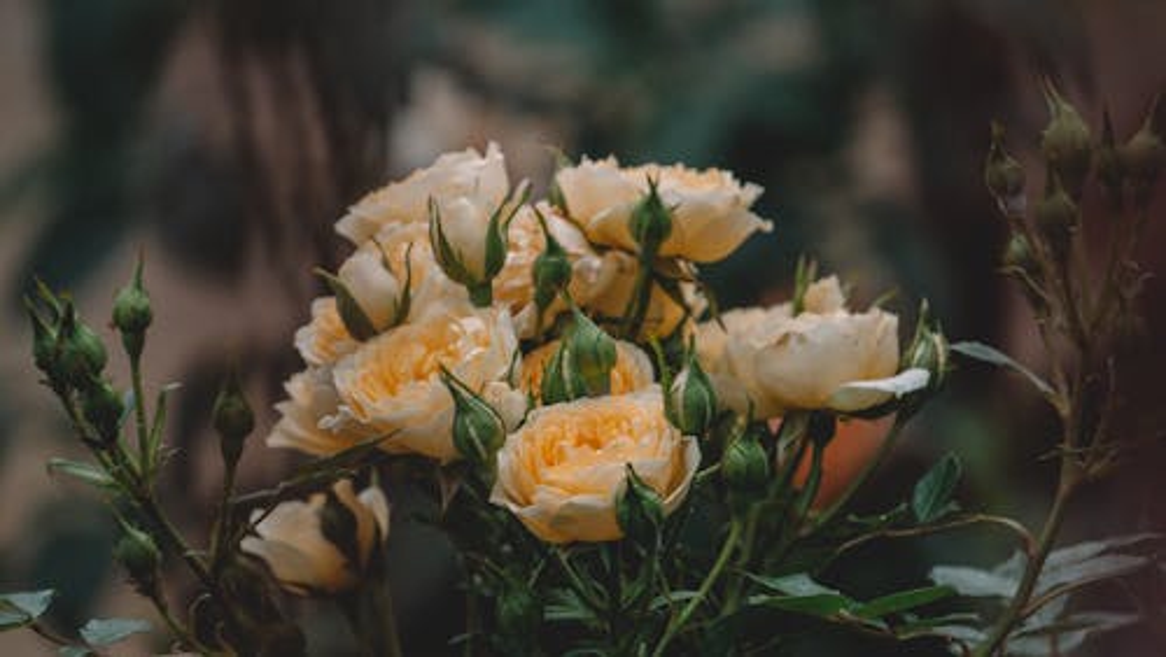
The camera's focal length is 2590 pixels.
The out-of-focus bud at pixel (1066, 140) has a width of 1.4 cm.
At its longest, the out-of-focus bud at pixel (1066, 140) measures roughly 3.2 cm.
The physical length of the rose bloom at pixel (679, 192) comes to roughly 6.3 cm.
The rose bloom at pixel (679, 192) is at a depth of 76.8 cm.
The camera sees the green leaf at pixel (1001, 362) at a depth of 75.7 cm.
